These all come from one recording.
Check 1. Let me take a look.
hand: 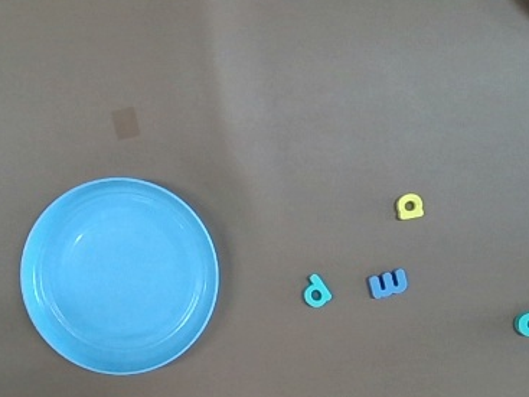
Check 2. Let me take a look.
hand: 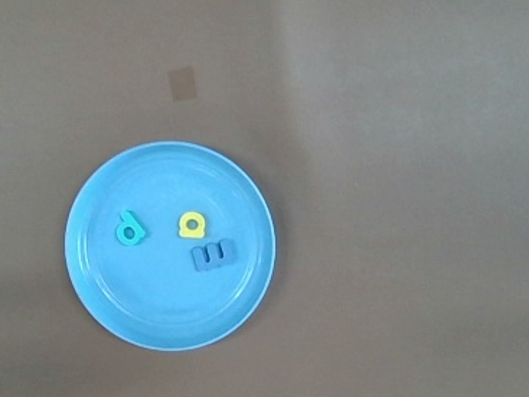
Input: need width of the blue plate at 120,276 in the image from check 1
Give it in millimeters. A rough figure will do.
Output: 197mm
